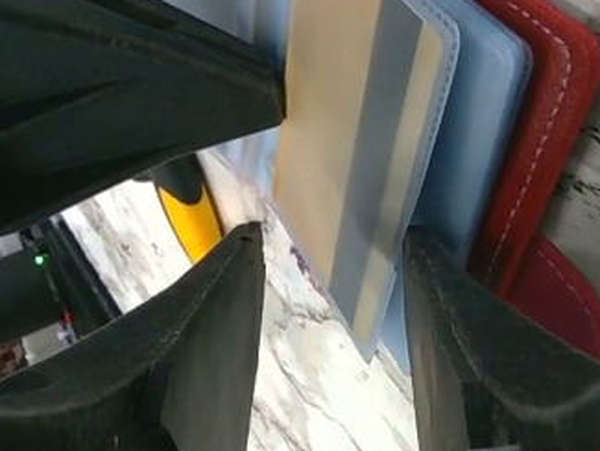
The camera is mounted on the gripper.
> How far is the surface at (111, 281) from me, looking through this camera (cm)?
Maybe 46.0 centimetres.
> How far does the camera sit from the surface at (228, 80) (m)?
Somewhere near 0.164 metres.
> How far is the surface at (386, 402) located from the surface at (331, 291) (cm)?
They're about 4.3 centimetres apart.
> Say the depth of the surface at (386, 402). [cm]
Roughly 20.8 centimetres from the viewpoint.
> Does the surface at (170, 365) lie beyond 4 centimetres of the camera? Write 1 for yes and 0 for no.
1
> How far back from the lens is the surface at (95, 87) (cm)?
Its depth is about 15.9 centimetres.
